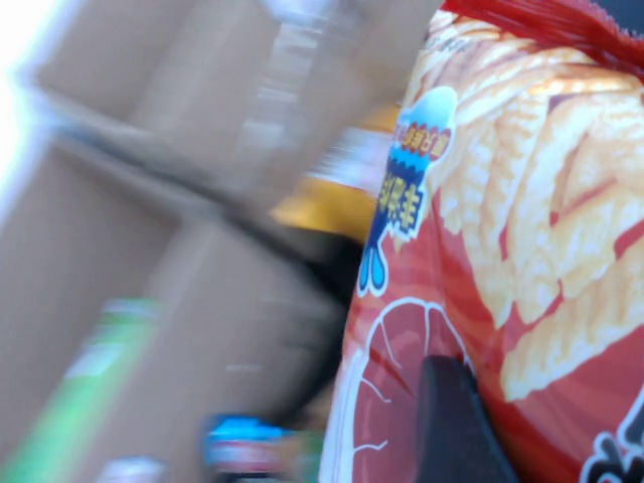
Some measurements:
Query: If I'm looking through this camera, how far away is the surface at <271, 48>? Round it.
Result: 0.33 m
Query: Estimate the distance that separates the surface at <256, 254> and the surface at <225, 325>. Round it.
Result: 0.04 m
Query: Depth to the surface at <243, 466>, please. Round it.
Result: 0.34 m
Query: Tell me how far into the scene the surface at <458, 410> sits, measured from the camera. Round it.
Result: 0.09 m
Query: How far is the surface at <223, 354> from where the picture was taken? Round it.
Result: 0.33 m
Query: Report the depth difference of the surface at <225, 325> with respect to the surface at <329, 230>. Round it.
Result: -0.06 m
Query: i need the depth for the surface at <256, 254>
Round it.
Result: 0.34 m
